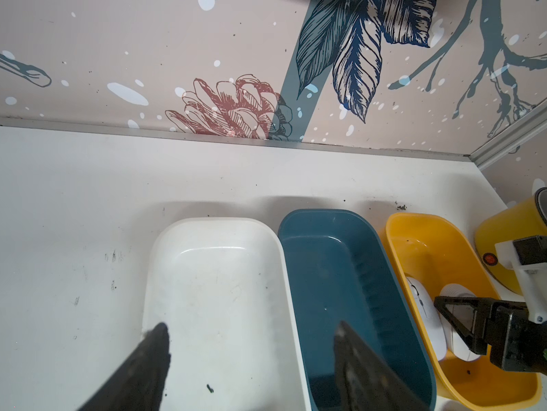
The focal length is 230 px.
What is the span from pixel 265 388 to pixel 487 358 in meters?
0.351

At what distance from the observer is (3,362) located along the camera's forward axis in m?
0.215

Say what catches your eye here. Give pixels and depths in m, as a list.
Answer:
- white box (214, 270): 0.327 m

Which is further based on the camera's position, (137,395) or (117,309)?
(117,309)

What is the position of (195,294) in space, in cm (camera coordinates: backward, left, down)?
(-30.4, 10.7, 11.3)

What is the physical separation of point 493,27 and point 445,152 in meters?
0.332

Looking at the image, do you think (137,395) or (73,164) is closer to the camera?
(137,395)

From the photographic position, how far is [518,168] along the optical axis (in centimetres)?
68.4

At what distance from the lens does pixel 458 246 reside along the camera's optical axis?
43.5 cm

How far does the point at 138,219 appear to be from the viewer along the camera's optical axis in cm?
33.1

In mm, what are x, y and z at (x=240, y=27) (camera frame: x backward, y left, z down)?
(-350, 52, -260)

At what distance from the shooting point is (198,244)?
1.070 feet

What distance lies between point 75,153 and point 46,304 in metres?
0.222

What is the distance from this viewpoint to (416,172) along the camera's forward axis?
0.608 metres

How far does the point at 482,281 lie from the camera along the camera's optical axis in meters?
0.408

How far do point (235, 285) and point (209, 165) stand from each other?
0.212 meters

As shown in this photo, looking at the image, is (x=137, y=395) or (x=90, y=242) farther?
(x=90, y=242)

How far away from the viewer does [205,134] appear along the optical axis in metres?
0.487
